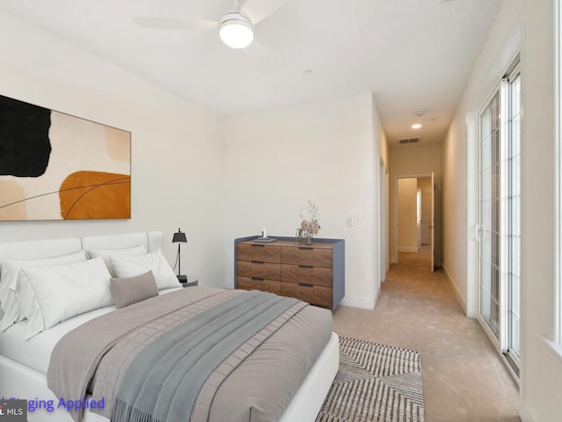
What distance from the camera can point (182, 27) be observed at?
6.11 ft

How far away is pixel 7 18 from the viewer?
83.1 inches

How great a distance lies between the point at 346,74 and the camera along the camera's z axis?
319 centimetres

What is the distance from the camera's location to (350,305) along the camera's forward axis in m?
3.81

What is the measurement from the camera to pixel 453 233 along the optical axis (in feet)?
15.4

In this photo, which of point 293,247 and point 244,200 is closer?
point 293,247

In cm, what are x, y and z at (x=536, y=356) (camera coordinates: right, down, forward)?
(137, 78, 156)

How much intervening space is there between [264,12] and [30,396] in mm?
2716

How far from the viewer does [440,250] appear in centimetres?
661

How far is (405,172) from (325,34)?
17.5 ft

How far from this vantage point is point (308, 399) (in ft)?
5.00

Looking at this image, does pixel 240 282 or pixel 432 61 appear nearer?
pixel 432 61

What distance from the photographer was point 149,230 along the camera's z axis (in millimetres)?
3295

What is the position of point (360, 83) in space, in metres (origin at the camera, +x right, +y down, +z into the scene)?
(0.94, -1.51, 3.41)

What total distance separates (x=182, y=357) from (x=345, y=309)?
273cm

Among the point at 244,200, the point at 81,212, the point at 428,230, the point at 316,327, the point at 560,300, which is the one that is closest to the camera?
the point at 560,300

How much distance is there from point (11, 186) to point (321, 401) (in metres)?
2.71

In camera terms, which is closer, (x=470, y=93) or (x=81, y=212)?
(x=81, y=212)

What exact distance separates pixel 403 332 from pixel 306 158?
2.45 meters

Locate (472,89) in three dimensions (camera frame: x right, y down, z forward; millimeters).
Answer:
(2111, -1341, 3197)

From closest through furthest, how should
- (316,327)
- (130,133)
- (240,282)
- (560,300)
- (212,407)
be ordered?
(212,407), (560,300), (316,327), (130,133), (240,282)

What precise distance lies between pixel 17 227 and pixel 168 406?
1998 mm

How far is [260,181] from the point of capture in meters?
4.36
